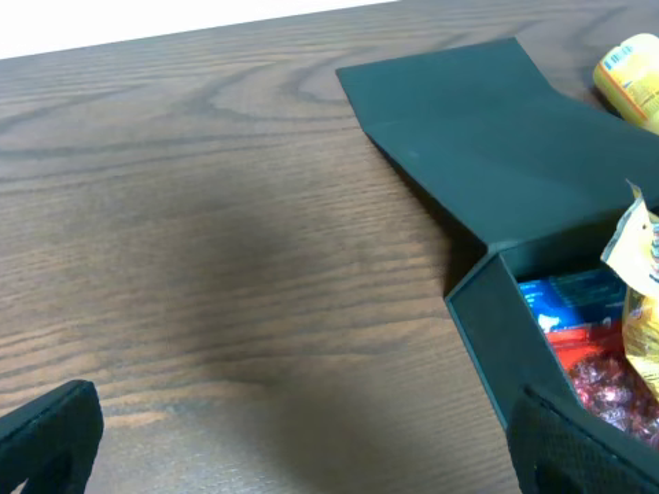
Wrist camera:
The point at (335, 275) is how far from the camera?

33.3 cm

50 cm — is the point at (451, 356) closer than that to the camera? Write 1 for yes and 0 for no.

1

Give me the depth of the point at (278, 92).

41.0 cm

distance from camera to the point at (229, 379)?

29.0 cm

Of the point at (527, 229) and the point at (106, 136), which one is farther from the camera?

The point at (106, 136)

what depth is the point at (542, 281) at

30.8 cm

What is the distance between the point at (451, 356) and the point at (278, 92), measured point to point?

27.2 cm

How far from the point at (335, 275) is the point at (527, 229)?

13.2 cm

